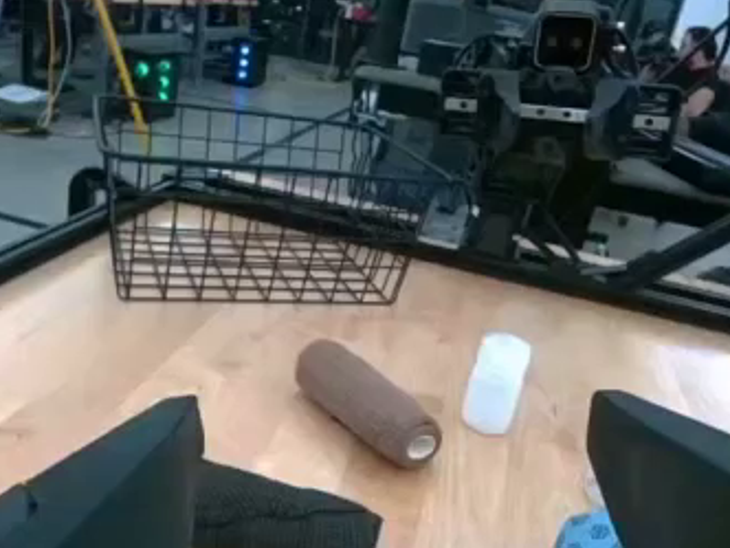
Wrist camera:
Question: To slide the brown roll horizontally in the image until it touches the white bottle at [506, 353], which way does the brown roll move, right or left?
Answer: right

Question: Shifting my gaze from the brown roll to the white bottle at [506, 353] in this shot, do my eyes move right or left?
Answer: right

